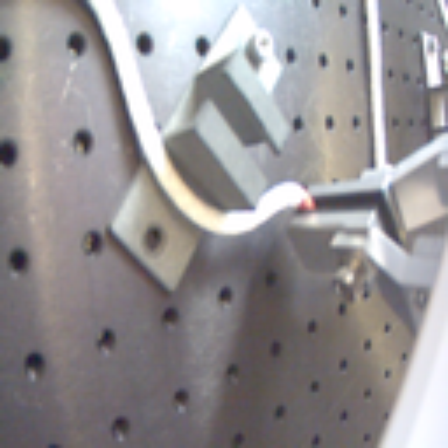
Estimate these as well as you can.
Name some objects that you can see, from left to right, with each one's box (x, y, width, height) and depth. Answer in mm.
- white cable: [84, 0, 228, 234], 107 mm
- gray metal bracket: [112, 7, 178, 283], 116 mm
- metal screw: [248, 28, 25, 38], 137 mm
- gray metal bracket: [420, 32, 28, 104], 257 mm

